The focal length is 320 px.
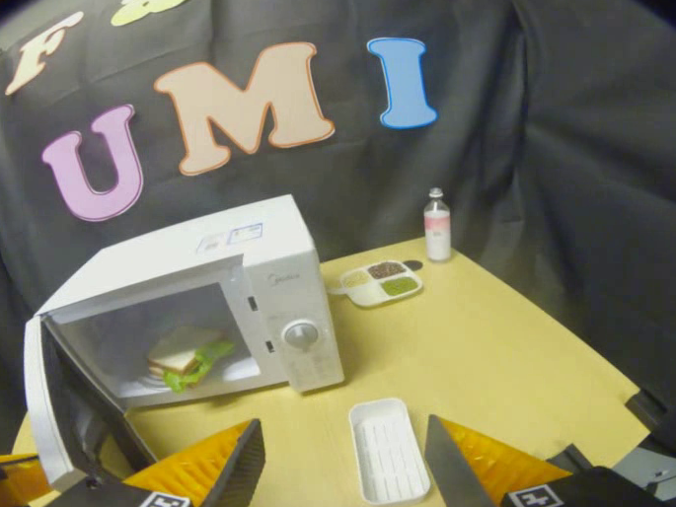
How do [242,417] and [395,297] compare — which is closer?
[242,417]

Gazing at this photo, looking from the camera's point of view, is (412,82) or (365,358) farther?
(412,82)

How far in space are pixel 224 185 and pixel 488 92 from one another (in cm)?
76.9

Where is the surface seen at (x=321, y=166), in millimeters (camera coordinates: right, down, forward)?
(-39, -239, 734)

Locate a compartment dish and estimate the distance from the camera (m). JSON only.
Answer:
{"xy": [381, 283], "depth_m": 0.664}

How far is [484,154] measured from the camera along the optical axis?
2.721 feet

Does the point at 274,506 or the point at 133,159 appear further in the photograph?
the point at 133,159

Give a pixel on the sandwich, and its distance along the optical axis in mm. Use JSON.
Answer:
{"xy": [185, 354], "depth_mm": 420}

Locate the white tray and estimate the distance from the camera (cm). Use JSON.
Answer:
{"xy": [388, 451], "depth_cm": 30.0}

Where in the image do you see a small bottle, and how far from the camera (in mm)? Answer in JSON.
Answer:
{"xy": [438, 224], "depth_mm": 692}

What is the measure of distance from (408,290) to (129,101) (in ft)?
2.648

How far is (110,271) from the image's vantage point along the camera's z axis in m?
0.392

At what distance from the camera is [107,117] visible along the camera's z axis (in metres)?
0.527

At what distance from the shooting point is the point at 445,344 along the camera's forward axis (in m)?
0.474

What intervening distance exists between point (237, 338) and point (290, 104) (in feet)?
1.903

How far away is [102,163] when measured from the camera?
577mm

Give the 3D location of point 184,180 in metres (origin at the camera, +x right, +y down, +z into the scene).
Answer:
(-0.354, -0.206, 0.660)

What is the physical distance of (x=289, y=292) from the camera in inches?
13.71

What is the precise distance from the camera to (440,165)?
2.630ft

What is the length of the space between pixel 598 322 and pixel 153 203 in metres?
1.312

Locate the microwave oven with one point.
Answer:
(220,297)

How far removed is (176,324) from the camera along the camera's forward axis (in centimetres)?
59.0
